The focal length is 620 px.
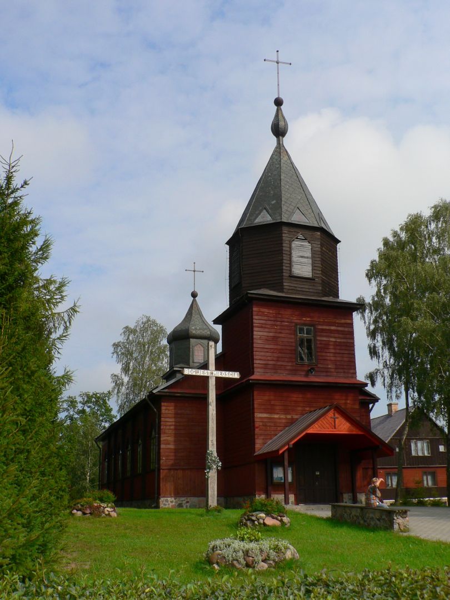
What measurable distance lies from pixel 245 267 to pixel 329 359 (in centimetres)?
489

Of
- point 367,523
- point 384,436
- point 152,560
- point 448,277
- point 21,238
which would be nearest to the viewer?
point 21,238

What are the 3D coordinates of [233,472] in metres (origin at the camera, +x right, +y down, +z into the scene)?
(0.31, 6.60, 23.56)

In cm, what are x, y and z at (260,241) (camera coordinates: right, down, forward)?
(144, -235, 2466)

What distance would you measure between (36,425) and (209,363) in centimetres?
1302

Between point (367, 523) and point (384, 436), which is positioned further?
point (384, 436)

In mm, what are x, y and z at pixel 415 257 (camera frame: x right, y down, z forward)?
(9827, -2195, 31781)

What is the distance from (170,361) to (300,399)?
16985 millimetres

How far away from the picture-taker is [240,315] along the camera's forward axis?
24203 mm

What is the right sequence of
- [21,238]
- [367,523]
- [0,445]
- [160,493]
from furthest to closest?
[160,493]
[367,523]
[21,238]
[0,445]

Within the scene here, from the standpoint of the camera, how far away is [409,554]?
12.2 m

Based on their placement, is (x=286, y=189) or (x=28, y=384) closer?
(x=28, y=384)

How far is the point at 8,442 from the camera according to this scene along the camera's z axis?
23.5 ft

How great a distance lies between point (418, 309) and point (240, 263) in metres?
9.57

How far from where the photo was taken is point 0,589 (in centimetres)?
581

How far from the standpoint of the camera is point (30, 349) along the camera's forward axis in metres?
8.17

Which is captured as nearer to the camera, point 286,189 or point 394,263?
point 286,189

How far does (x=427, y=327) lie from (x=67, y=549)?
791 inches

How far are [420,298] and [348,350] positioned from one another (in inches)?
320

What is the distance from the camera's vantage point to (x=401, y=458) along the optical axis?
31688 millimetres

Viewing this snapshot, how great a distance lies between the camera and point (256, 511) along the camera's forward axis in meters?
16.0

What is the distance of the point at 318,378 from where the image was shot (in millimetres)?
23109

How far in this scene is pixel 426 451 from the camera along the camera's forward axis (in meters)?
47.2
